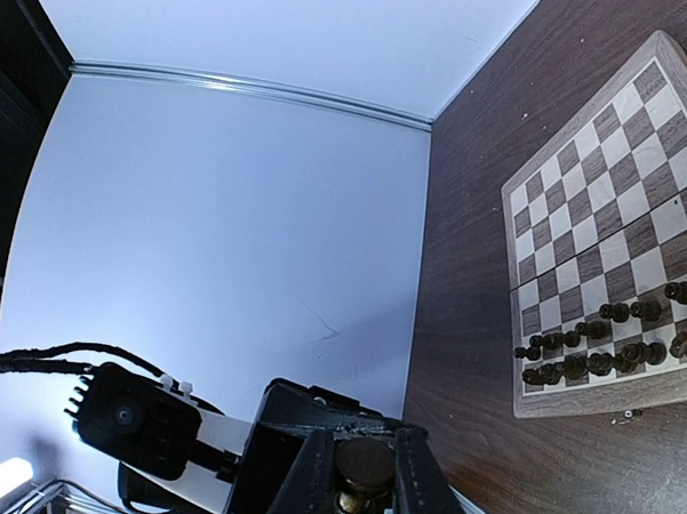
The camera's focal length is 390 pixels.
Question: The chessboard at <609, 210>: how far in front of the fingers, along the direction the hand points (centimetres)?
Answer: 21.2 centimetres

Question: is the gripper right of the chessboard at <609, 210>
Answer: No

